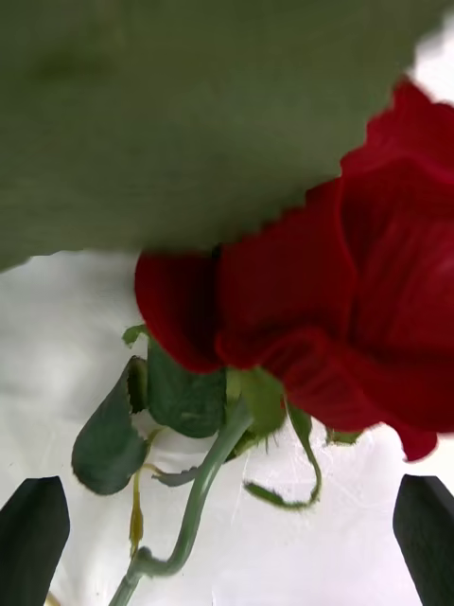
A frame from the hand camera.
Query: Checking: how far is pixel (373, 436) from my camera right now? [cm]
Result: Estimated at 14 cm.
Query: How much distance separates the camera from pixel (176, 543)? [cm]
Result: Depth: 15 cm.
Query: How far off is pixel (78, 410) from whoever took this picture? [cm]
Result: Close to 13 cm.
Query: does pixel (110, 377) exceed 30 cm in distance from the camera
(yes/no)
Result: No.
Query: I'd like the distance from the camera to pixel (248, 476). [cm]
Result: It's 14 cm away.
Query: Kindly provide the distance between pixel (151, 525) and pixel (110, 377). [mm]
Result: That's roughly 69 mm.
